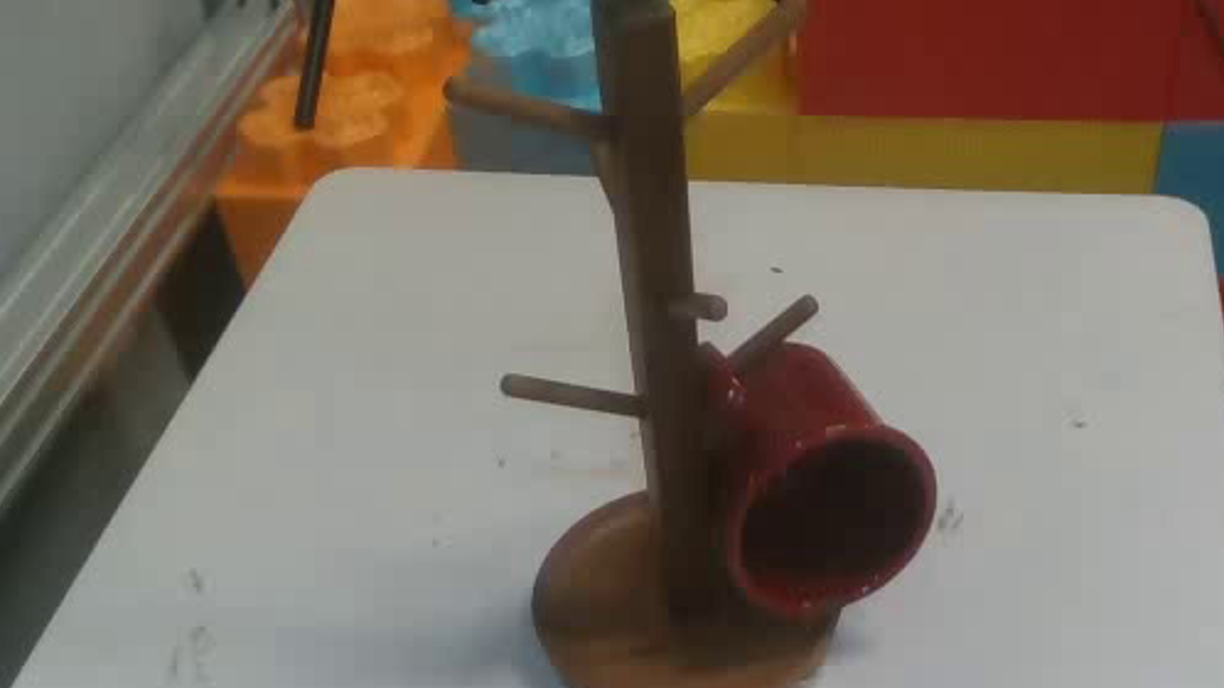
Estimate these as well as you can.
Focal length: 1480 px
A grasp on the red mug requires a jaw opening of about 3.7 inches.
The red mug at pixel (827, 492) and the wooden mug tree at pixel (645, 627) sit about 4.2 inches from each other.
